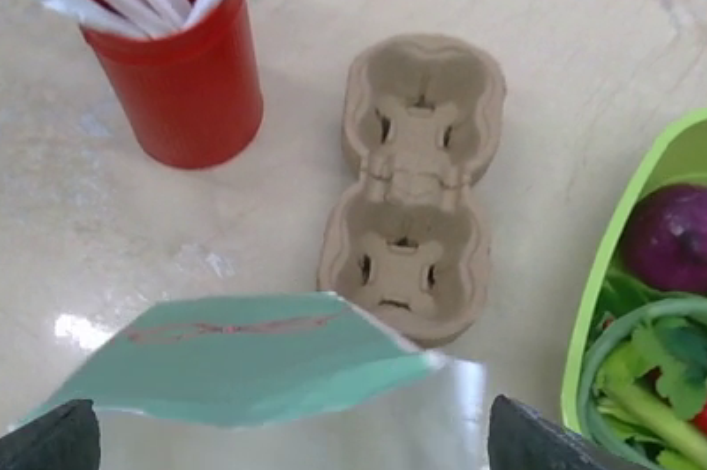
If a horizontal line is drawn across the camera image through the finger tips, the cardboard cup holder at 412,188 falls above it.
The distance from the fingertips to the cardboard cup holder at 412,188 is 328 mm.
